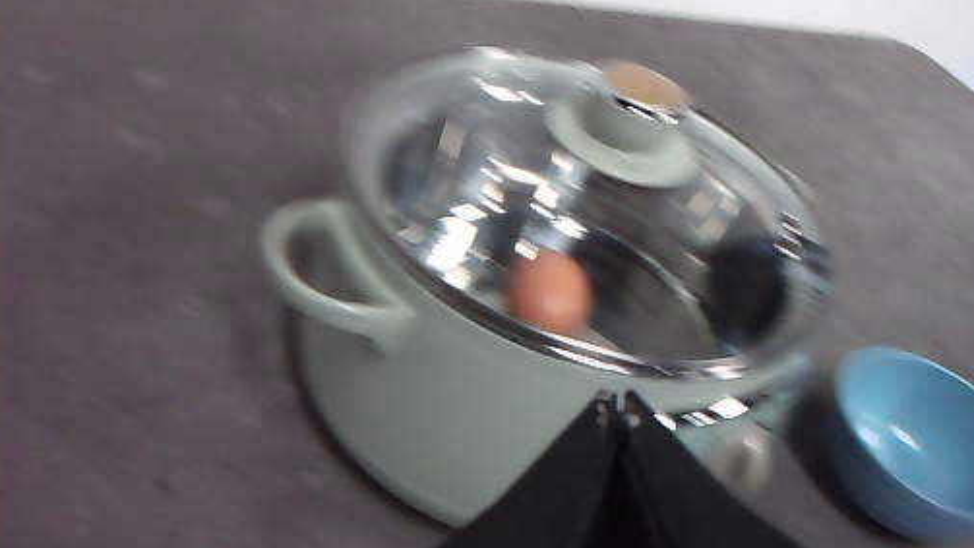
Going 16cm along the direction the fingers point: short of the egg still? True or false? true
Is the egg on the left or right of the gripper as seen in the photo? The answer is left.
